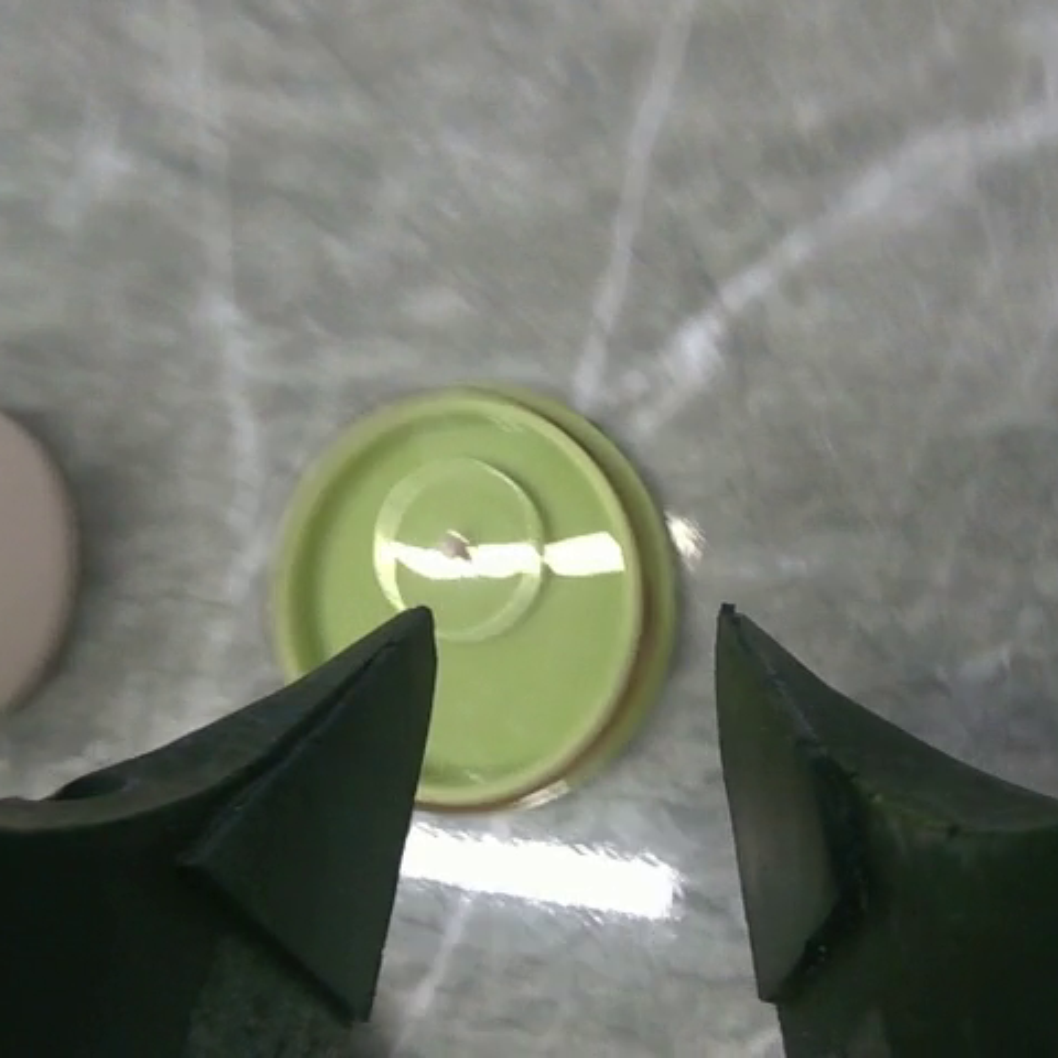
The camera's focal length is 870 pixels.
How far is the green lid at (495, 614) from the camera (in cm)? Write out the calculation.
Actual size ≈ 11.1 cm
Opposite edges: (330, 449), (618, 737)
Size in the image = √((618 - 330)² + (737 - 449)²) = 407 px
Depth = focal length · actual size / size in the image = 870 · 11.1 / 407 = 23.7 cm
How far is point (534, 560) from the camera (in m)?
0.220
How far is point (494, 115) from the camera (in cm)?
24.9
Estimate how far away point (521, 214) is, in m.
0.243
